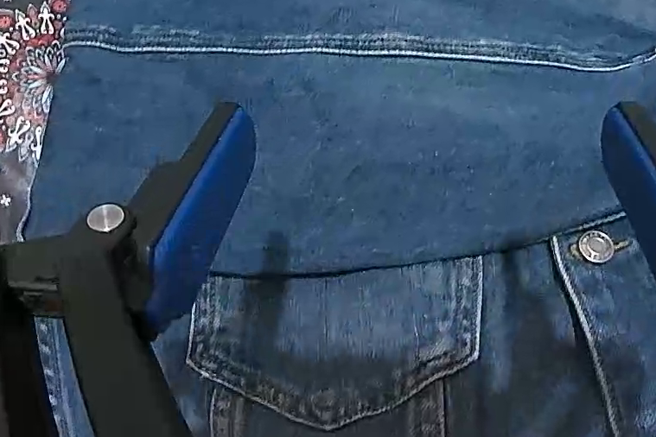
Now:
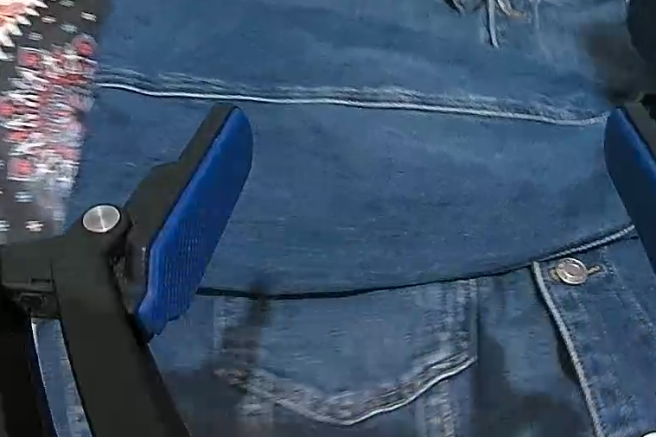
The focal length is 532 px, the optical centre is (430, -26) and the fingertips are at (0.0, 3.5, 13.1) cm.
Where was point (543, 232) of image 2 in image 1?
[562, 201]
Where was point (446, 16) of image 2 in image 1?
out of view
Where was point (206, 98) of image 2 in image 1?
[184, 52]
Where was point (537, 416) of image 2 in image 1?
[546, 425]
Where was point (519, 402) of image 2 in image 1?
[527, 407]
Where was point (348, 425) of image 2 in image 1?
[329, 429]
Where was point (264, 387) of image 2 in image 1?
[235, 381]
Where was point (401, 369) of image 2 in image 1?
[393, 364]
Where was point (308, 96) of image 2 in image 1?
[296, 45]
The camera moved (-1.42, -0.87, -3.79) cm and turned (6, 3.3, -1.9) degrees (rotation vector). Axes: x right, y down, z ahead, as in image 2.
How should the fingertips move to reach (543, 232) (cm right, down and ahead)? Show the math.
Match in image 1: (562, 201)
Lens distortion: too large to triangulate
Depth by eye ≈ 23.5 cm
Right of the camera ≈ 5.6 cm
Down from the camera ≈ 12.7 cm
Offset = (right, down, depth) − fingertips = (5.6, 12.7, 23.5) − (0.0, 3.5, 13.1) = (5.6, 9.2, 10.4) cm
Between the fingers? no
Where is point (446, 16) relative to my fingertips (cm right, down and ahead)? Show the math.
Match in image 1: out of view, so can't triangulate
Depth by eye ≈ 36.4 cm
Right of the camera = (x − centre x) × depth ÷ focal length = (446 − 430) × 36.4 ÷ 532 = 1.1 cm
Down from the camera = (y − centre y) × depth ÷ focal length = (16 − (-26)) × 36.4 ÷ 532 = 2.9 cm
Offset = (right, down, depth) − fingertips = (1.1, 2.9, 36.4) − (0.0, 3.5, 13.1) = (1.1, -0.6, 23.3) cm
Between the fingers? no
